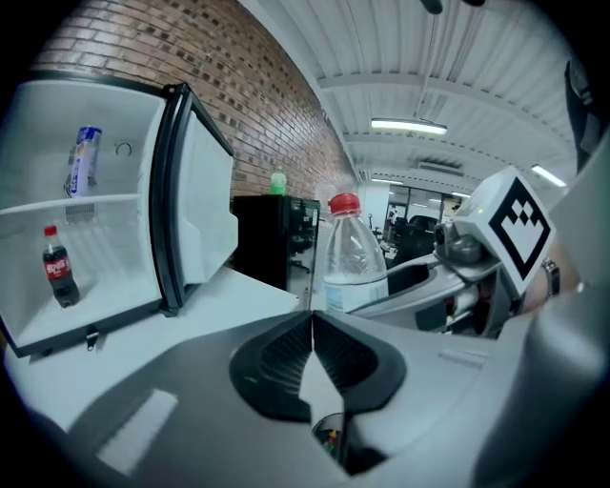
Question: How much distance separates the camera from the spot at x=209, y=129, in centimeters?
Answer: 27.6

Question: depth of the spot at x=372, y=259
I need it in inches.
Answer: 4.6

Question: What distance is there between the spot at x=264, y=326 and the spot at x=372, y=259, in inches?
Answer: 3.8

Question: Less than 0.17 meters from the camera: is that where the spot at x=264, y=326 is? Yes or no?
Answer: yes

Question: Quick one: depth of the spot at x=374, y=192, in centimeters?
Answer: 486.1

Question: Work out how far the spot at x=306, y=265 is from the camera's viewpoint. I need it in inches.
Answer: 35.5

